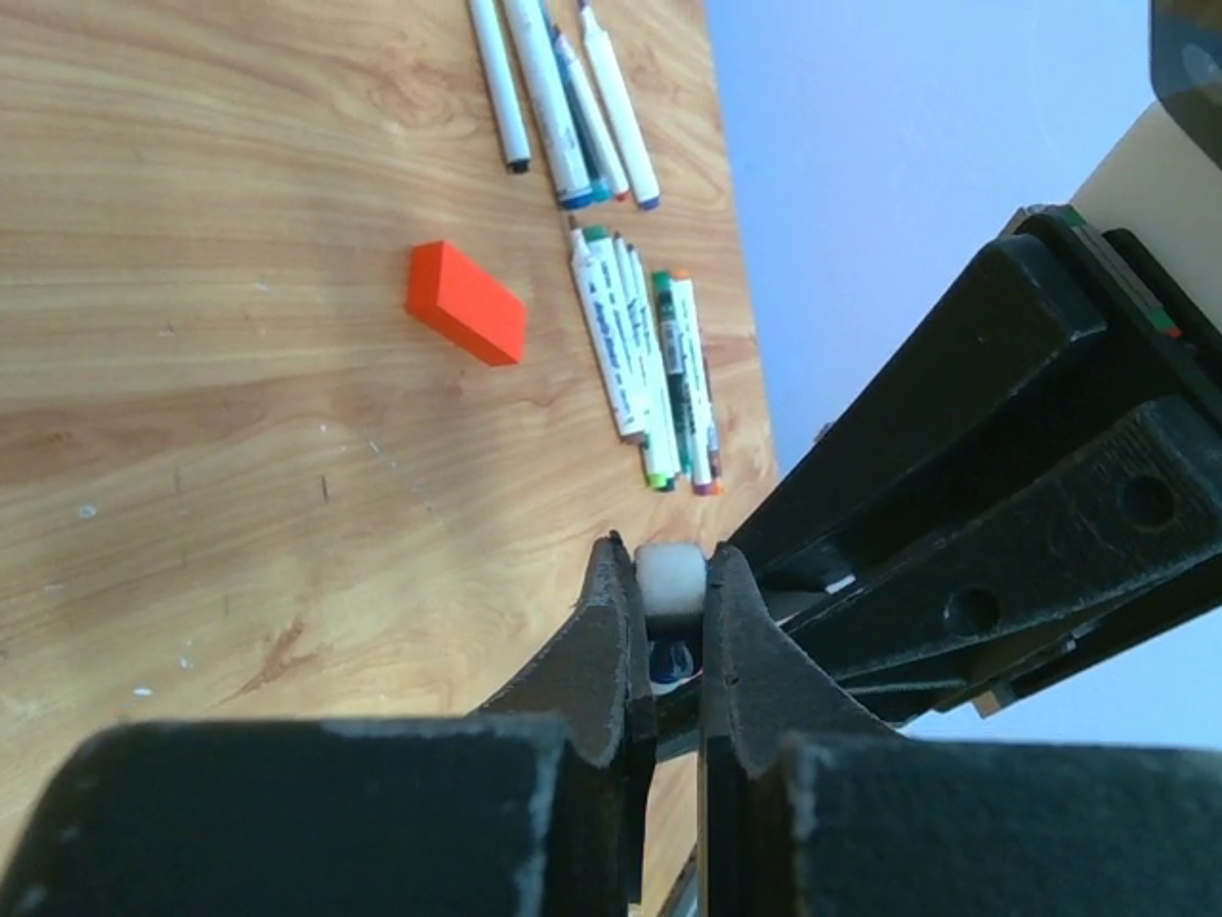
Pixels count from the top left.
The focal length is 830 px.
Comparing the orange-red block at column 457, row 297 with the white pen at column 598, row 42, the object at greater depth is the white pen.
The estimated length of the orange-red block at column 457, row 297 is 2.0 in.
